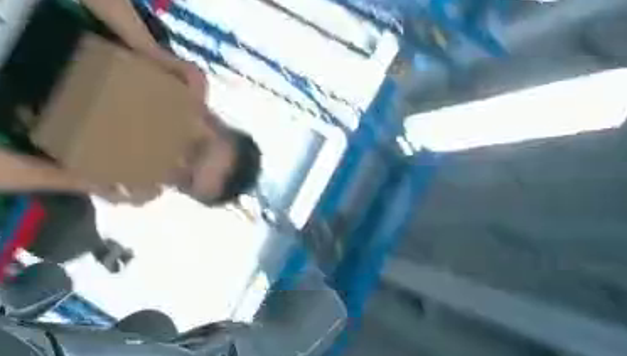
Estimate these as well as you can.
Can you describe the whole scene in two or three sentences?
The camera is tilted and the view is blurred, with a dark-haired person on the left holding a flat-sided brown object in both hands. Behind them is a very bright, washed-out area bordered by blue framework, and a long bright light hangs from a grey ceiling on the right. Grey, rounded gripper parts show along the bottom left.
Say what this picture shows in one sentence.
A blurry, tilted view shows a dark-haired person holding a brown, box-like object in a bright indoor space with blue metal framing, with grey gripper parts at the bottom edge.
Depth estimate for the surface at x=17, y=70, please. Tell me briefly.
Looks like 1.33m.
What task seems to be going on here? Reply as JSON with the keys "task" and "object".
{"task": "a person is holding or carrying an object", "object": "brown, box-like item"}
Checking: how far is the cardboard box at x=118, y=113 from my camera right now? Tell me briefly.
I'd say 1.19m.
